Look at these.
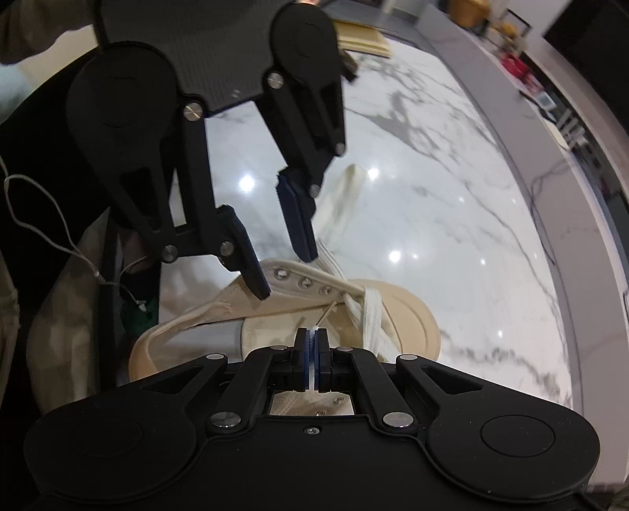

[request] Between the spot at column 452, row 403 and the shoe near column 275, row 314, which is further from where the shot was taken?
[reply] the shoe near column 275, row 314
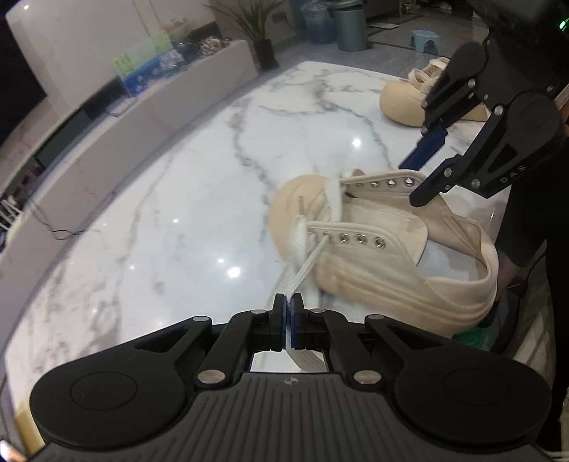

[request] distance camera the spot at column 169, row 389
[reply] approximately 1.9 inches
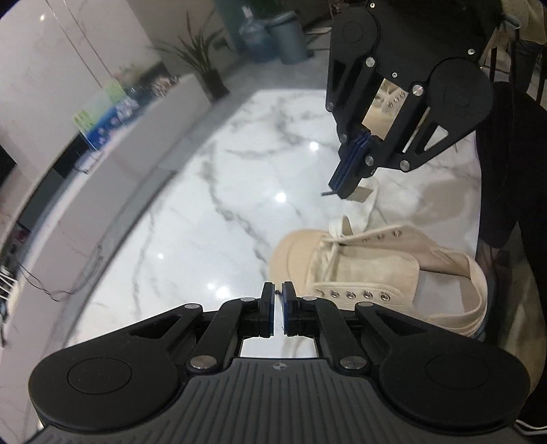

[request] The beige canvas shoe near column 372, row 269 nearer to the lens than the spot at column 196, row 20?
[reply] yes
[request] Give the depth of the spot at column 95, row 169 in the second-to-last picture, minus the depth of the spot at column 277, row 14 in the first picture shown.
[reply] 39.5 inches
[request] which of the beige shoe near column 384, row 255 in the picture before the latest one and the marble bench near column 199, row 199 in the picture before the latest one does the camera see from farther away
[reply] the marble bench
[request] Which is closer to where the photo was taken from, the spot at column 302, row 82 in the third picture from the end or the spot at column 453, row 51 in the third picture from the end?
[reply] the spot at column 302, row 82 in the third picture from the end
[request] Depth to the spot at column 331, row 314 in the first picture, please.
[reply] approximately 8.0 inches
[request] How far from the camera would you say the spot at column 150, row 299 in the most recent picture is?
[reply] approximately 14.5 inches
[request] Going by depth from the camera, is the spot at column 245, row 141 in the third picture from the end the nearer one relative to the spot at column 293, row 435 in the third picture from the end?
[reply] no
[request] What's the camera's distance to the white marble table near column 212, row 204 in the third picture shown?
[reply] approximately 17.4 inches
